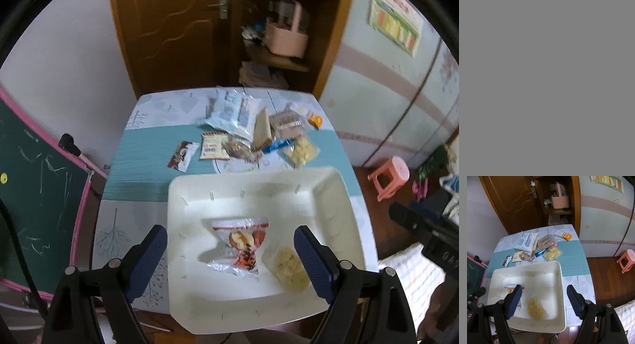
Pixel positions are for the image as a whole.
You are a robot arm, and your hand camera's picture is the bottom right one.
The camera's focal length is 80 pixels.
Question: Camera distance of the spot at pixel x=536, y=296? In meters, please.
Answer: 0.303 m.

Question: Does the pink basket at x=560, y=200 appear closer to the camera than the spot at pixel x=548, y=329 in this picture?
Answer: Nope.

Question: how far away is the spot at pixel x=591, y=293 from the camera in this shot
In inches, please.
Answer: 10.8 in.

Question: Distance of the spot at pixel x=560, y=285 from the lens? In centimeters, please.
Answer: 27.6 cm.

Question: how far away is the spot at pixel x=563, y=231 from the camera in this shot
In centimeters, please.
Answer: 53.0 cm.

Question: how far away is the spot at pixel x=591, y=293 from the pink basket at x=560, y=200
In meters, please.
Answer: 0.813 m.

